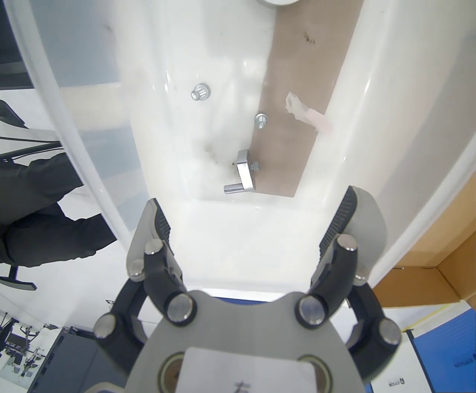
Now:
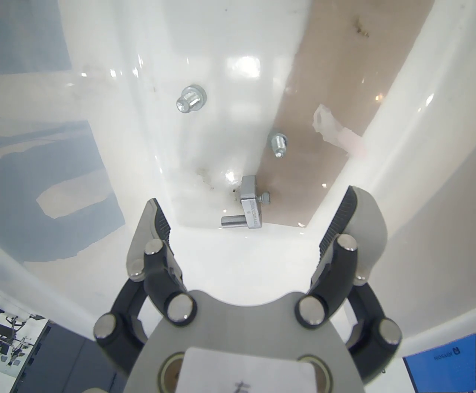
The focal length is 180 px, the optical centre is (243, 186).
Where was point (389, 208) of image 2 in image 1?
[361, 176]
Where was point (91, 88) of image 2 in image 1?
[133, 88]
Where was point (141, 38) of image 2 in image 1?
[168, 54]
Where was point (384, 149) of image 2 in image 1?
[344, 124]
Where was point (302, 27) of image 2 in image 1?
[270, 41]
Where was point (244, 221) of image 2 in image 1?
[242, 188]
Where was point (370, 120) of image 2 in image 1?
[328, 101]
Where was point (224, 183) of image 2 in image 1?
[225, 157]
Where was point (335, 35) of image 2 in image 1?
[292, 44]
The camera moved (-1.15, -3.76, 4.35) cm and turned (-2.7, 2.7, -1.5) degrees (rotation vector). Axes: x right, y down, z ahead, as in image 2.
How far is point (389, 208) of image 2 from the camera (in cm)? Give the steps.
In image 1: (361, 176)
Lens distortion: small
Corrected for the turn = (361, 176) rotated by (2.7, -2.7, 1.5) degrees = (350, 171)
Disparity in x = 350 - 389 = -39 px
Pixels from centre = 350 - 243 = 107 px
Depth = (focal length * move right - pixels from centre * move ahead) / disparity = (180 * (-1.15) - 107 * 4.35) / (-39) = (-207 - 465.45) / (-39) = -672.45 / (-39) = 17.2 cm
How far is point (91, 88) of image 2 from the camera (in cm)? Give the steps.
In image 1: (133, 88)
Lens distortion: too large to triangulate
Depth by eye: about 9.7 cm
